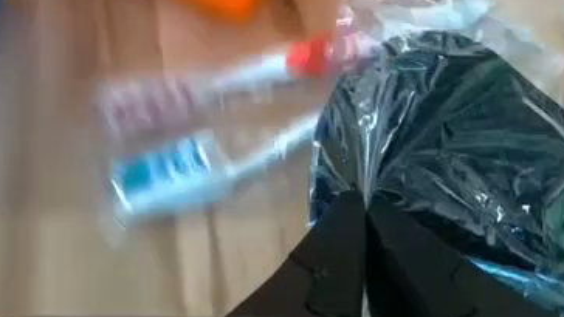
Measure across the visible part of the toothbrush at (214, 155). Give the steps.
True size: about 2.2 cm
Endpoints: (206, 130), (228, 196)
Size in pixels = sqrt((228 - 206)^2 + (196 - 130)^2) = 70 px
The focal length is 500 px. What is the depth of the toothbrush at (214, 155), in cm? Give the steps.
Depth = focal length * true size / size in pixels = 500 * 2.2 / 70 = 15.7 cm
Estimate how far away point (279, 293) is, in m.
0.06
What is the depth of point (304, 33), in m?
0.17
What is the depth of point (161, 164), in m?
0.15
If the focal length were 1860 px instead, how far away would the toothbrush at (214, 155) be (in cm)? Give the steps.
Depth = focal length * true size / size in pixels = 1860 * 2.2 / 70 = 58.5 cm
